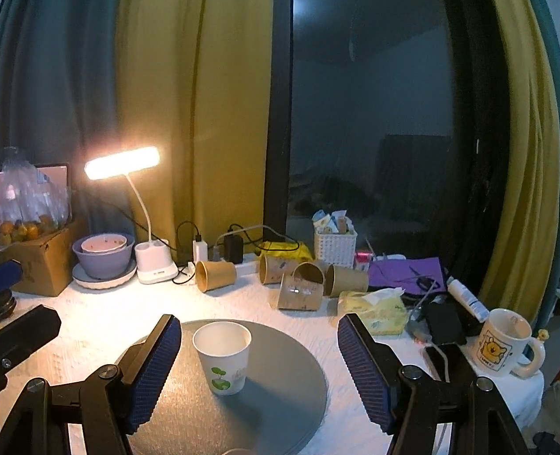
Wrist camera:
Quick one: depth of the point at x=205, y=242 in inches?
The depth is 25.5 inches.
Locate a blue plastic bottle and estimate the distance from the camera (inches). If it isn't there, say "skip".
skip
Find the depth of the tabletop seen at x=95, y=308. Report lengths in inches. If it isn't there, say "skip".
It's roughly 17.6 inches from the lens.
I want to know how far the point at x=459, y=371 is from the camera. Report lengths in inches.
The camera is 12.4 inches from the point at x=459, y=371.
